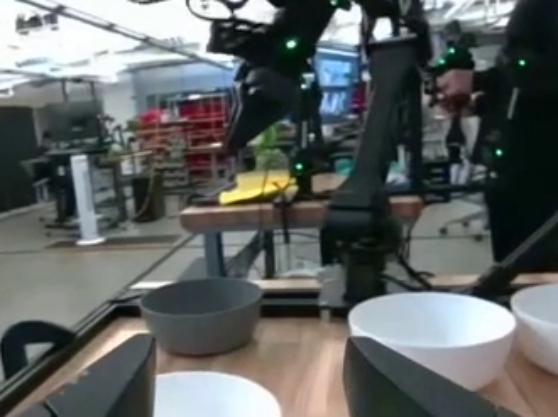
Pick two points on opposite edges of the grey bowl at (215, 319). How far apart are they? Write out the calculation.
True span ≈ 14.1 cm
Opposite edges: (144, 317), (257, 317)
Apparent span = 257 - 144 = 113 px
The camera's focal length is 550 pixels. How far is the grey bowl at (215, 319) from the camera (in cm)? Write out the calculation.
Depth = focal length * true span / apparent span = 550 * 14.1 / 113 = 68.6 cm
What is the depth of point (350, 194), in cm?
71.2
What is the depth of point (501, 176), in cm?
149.6
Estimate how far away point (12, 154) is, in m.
5.74
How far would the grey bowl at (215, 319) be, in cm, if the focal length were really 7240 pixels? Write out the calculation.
Depth = focal length * true span / apparent span = 7240 * 14.1 / 113 = 903.4 cm
